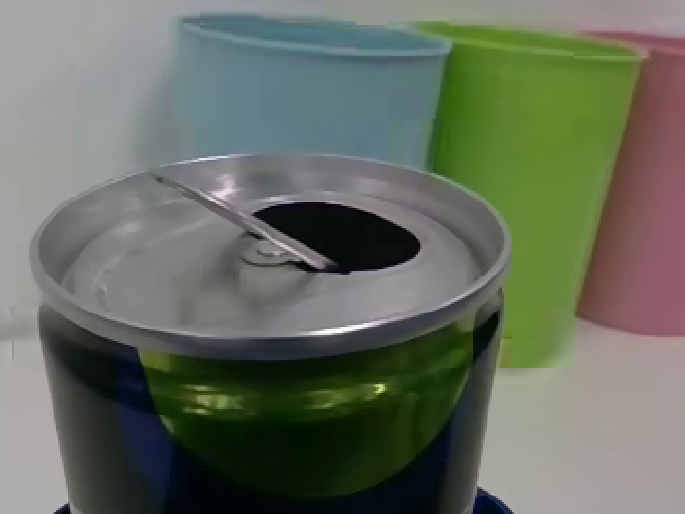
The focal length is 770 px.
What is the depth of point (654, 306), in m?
0.62
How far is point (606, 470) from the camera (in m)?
0.45
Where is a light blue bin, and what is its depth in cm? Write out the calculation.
Position in the image: (226, 80)
Endpoints: (178, 82), (439, 95)
Size in the image = sqrt((439 - 178)^2 + (95 - 82)^2) = 261 px
True size: about 14.9 cm
Distance from the camera = focal length * true size / size in the image = 770 * 14.9 / 261 = 44.0 cm
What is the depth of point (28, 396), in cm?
47.4
